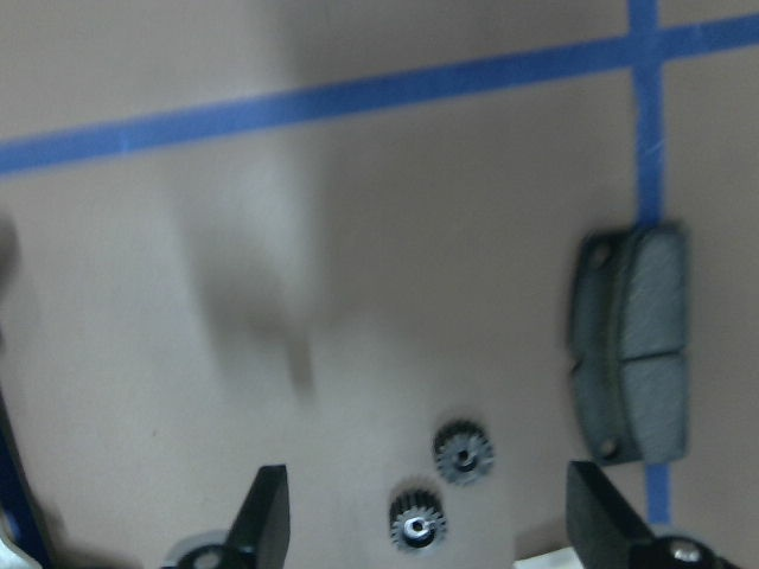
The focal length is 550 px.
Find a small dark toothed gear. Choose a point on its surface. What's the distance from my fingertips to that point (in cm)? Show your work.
Where the fingertips would meet: pixel (425, 483), depth ~ 16.0 cm
Small dark toothed gear: pixel (463, 447), depth ~ 20.1 cm
Forward = object depth - fingertip depth = 20.1 - 16.0 = 4.1 cm
Right of the fingertips ~ 1.7 cm
Down from the fingertips ~ 0.1 cm
Distance = sqrt(forward**2 + right**2 + down**2) = sqrt(4.1**2 + 1.7**2 + 0.1**2) = 4.4 cm
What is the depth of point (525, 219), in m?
0.191
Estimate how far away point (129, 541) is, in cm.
21.0
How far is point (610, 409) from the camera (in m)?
0.203
